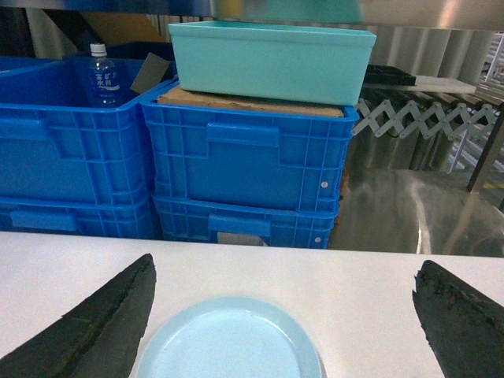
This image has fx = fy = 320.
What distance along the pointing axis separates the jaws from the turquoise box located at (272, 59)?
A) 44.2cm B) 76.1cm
A) 44.2cm
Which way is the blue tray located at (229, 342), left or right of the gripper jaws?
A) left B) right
A) left
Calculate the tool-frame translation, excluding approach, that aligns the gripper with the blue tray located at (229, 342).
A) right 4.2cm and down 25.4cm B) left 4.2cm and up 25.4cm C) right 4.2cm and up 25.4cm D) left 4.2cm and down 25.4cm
D) left 4.2cm and down 25.4cm
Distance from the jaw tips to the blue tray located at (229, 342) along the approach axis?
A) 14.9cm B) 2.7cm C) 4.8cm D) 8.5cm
A) 14.9cm
